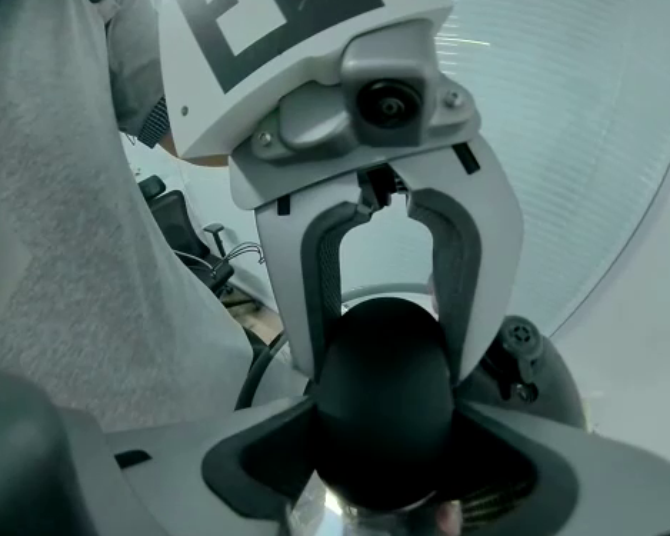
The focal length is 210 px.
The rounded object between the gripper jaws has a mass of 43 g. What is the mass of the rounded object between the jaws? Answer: 43 g
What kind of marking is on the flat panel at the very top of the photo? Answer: A bold black-and-white square marking
So which is further, the point at x=223, y=210 or the point at x=402, y=107? Answer: point at x=223, y=210
Estimate how far from the lens the point at x=473, y=262 is. Answer in inches. Just the number. Answer: 3.4
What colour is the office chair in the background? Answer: The office chair is black.
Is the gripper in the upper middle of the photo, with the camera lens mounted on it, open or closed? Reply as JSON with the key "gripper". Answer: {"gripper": "open"}
